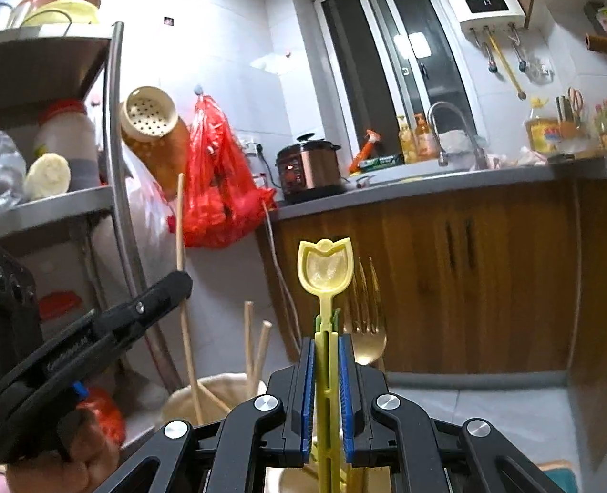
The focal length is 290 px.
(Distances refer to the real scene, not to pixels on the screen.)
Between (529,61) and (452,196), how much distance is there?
991 millimetres

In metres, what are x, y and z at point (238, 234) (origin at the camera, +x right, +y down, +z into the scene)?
(-0.232, -0.046, 1.037)

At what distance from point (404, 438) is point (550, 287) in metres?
0.97

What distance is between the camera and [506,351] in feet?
2.60

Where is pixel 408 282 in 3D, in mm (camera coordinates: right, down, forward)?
(357, 118, 953)

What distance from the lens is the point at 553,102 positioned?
32.98 inches

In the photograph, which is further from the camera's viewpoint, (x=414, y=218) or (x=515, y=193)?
(x=414, y=218)

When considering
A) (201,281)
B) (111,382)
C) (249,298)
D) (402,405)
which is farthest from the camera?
(249,298)

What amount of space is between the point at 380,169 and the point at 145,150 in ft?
3.81

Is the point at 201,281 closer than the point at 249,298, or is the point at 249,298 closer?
the point at 201,281

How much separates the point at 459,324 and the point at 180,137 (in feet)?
3.90

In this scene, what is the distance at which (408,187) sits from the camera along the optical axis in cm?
86.8

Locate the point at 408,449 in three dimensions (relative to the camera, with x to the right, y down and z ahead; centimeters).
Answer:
(2.4, 4.8, 5.4)

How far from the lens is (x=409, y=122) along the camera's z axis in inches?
57.15

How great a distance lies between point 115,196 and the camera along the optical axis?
0.45 metres

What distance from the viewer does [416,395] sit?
987 mm

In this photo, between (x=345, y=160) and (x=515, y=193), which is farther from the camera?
(x=345, y=160)

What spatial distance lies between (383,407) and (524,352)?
3.447ft

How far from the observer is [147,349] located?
781 mm

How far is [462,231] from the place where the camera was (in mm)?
819

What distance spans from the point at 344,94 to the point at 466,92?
2.410 feet

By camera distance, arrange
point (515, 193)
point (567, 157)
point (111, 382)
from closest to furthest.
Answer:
point (567, 157) → point (111, 382) → point (515, 193)

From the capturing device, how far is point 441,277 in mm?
884
